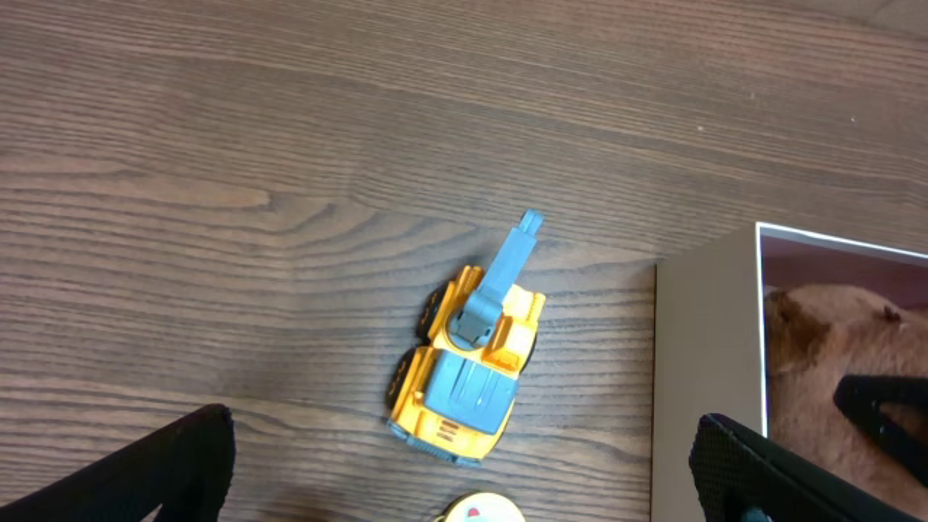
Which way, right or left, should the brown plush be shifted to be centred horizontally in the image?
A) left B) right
A
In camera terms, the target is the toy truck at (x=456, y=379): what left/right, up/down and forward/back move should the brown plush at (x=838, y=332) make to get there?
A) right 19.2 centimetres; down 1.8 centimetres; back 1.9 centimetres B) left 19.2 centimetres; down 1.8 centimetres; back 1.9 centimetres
B
